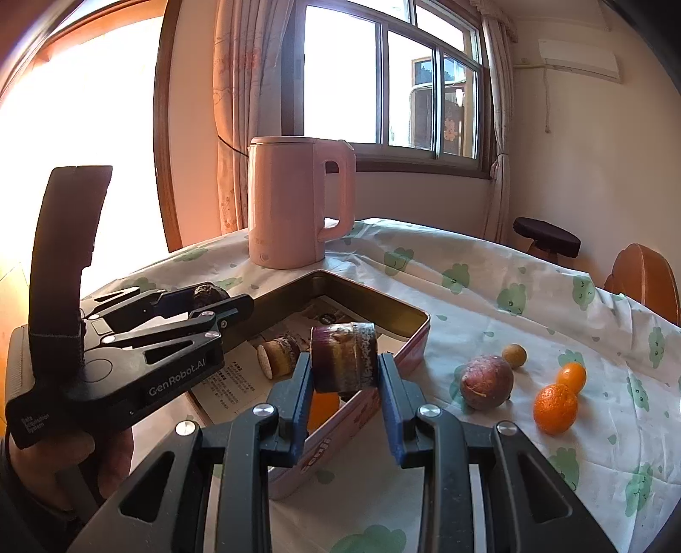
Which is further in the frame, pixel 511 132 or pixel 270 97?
pixel 511 132

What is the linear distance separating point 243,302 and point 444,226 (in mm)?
1871

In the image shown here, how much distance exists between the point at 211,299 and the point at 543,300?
394mm

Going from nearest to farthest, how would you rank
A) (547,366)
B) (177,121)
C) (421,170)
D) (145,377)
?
1. (145,377)
2. (547,366)
3. (177,121)
4. (421,170)

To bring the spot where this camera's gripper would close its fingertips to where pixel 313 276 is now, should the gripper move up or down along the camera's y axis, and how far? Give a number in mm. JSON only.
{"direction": "up", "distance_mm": 56}

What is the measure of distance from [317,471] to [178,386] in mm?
114

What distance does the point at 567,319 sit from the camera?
0.260 metres

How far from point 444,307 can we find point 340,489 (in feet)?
0.834

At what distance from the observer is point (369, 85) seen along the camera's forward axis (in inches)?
44.41

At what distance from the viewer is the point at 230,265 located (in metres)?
0.432

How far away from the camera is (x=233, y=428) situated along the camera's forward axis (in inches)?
2.57

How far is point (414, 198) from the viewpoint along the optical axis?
1.518 m

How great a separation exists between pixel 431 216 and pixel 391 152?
1.773ft

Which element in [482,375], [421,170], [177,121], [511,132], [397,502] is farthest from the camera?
[511,132]

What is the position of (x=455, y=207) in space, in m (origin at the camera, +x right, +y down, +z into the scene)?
(0.838, -0.640, 1.761)

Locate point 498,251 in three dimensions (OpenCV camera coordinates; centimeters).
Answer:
(23.8, -6.4, 34.9)

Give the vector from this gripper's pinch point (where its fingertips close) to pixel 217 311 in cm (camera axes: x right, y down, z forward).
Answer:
(-8.0, -2.5, 2.1)

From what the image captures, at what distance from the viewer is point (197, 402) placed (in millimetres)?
187

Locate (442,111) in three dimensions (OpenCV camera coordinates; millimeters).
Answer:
(694, -1267, 1404)

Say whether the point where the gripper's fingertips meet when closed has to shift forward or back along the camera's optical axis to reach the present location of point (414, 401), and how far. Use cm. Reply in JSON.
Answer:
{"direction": "back", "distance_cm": 4.8}

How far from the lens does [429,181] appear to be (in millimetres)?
1525

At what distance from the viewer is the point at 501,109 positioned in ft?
4.741

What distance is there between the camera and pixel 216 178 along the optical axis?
2.904 feet

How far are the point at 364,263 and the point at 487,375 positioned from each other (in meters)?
0.277

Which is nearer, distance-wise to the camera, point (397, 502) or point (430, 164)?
point (397, 502)

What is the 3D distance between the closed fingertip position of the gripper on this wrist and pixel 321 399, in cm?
6.0

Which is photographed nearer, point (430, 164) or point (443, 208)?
point (430, 164)
